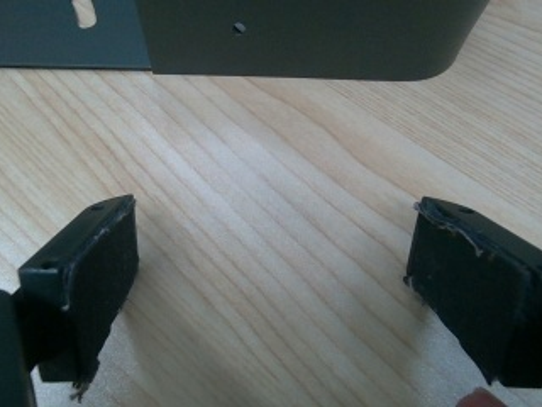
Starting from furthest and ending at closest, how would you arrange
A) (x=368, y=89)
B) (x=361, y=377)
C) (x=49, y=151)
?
(x=368, y=89), (x=49, y=151), (x=361, y=377)

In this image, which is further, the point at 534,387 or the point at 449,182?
the point at 449,182

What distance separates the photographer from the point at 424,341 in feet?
0.322

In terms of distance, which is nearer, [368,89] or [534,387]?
[534,387]

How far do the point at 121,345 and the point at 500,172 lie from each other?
12.6 centimetres

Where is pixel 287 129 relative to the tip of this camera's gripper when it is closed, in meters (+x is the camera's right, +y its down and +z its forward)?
(0.007, -0.032, 0.014)

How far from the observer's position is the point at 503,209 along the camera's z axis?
119 mm

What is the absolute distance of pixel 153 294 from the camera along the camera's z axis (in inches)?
3.83

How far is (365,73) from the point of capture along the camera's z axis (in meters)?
0.139

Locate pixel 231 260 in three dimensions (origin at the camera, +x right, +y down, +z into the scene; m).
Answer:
(-0.012, 0.016, 0.104)

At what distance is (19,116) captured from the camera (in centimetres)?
12.1

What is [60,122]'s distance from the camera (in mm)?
121

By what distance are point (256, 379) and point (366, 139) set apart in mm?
83

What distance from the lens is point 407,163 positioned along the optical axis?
124 millimetres

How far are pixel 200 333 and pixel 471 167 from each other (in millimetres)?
100

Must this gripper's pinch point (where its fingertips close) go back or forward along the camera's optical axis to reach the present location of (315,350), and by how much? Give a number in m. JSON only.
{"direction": "back", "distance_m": 0.018}

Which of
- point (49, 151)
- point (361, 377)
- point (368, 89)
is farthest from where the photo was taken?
point (368, 89)

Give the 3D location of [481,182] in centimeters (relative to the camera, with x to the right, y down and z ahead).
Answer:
(6.6, -0.7, 12.3)

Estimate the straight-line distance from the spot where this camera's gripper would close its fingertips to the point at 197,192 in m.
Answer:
0.023

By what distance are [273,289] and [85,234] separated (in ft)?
0.174

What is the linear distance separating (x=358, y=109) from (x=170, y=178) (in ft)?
0.230

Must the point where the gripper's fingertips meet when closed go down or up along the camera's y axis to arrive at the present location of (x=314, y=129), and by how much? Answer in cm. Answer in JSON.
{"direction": "up", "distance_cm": 3.2}

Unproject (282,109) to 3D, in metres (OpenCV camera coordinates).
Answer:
(0.004, -0.033, 0.131)

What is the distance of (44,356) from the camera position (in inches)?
2.24

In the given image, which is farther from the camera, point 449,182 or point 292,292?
point 449,182

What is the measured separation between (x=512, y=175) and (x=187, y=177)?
0.104 meters

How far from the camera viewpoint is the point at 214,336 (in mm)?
94
